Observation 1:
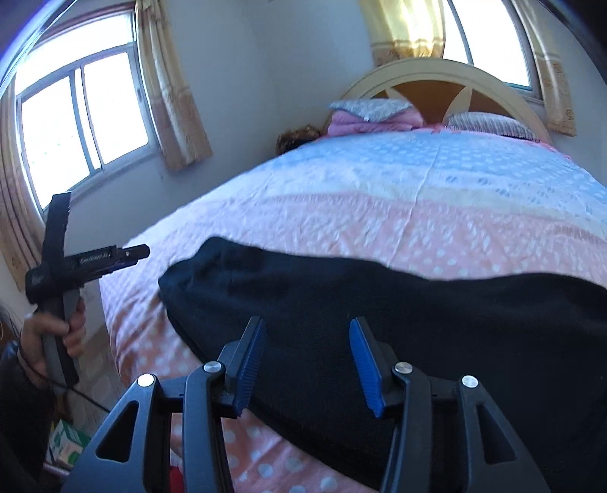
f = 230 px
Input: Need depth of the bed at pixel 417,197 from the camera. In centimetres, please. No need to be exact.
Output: ~35 cm.
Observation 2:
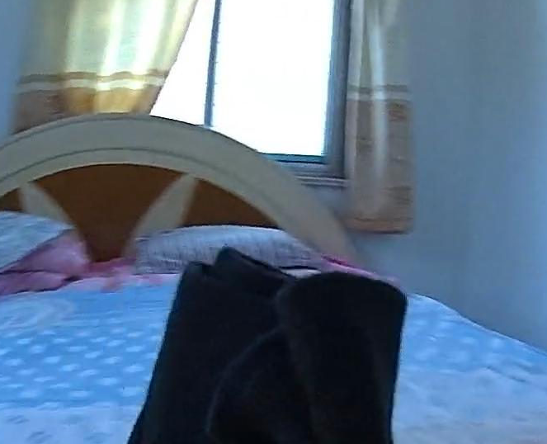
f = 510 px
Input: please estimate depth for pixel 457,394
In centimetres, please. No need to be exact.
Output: ~64 cm.
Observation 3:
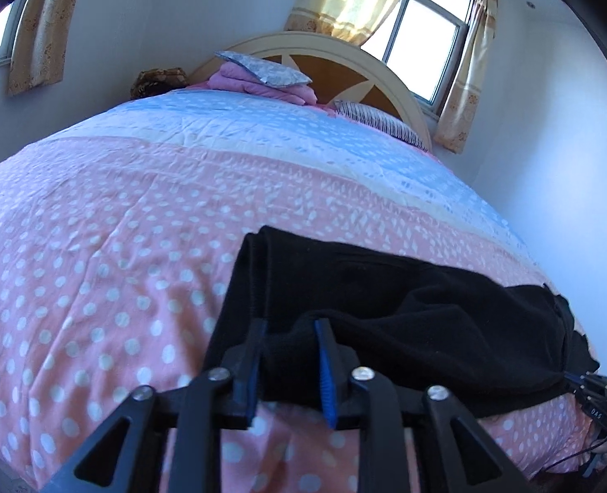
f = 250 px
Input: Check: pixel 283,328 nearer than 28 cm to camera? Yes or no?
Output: Yes.
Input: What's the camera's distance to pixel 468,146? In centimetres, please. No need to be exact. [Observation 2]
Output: ~216 cm.
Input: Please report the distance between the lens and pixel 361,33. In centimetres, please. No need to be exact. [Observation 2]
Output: ~197 cm.
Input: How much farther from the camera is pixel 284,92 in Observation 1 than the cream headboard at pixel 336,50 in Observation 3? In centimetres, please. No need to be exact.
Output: 42 cm.
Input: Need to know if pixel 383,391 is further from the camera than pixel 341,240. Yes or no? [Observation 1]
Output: No.
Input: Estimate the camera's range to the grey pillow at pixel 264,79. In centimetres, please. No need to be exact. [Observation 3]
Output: ~103 cm.
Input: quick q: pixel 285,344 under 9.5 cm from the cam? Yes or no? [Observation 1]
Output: No.
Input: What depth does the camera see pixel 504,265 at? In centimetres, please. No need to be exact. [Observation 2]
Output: ~198 cm.
